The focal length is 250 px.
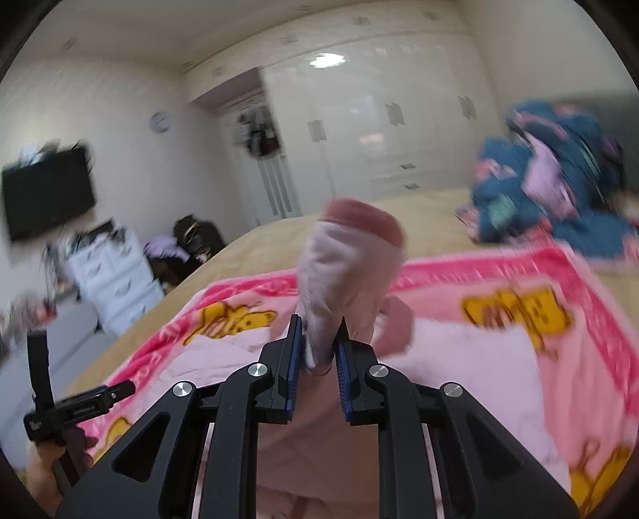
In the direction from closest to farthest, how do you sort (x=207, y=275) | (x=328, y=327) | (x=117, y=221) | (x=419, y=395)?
(x=419, y=395)
(x=328, y=327)
(x=207, y=275)
(x=117, y=221)

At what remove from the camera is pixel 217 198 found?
2854 mm

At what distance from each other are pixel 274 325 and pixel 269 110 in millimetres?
3171

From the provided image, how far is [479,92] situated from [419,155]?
1.074 m

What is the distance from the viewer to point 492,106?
167.5cm

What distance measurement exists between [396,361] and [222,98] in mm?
3538

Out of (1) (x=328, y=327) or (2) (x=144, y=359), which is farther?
(2) (x=144, y=359)

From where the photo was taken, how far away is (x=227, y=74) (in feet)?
6.838

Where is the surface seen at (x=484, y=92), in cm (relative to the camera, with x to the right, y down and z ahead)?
(174.0, -176.9, 163.7)

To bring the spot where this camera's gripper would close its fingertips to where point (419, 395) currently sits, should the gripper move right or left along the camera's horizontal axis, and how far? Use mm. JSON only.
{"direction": "right", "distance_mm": 32}

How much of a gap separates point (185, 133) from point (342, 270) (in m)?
3.058

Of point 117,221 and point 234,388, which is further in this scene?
point 117,221

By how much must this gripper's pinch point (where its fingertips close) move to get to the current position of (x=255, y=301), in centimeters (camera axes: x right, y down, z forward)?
(-15.6, 6.1, 46.6)

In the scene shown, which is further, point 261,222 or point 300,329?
point 261,222

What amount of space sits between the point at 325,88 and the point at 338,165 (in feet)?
2.774

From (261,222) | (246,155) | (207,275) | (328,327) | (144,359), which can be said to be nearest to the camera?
(328,327)

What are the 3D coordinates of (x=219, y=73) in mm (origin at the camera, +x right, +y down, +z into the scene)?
(-1163, -2242, 2085)

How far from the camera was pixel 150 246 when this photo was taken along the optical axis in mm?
1524

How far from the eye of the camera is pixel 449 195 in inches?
47.41

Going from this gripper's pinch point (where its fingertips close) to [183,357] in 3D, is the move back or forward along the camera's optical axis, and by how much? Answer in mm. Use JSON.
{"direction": "forward", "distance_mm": 201}

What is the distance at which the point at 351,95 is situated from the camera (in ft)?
6.589

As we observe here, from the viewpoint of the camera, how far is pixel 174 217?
2.122 m

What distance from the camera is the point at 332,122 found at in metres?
2.170

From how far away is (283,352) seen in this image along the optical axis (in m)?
0.089

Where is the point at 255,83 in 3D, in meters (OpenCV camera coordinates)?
(-0.790, -2.270, 2.434)

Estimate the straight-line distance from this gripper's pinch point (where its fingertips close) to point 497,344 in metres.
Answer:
0.254

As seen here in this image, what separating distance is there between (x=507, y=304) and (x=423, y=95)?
240.9cm
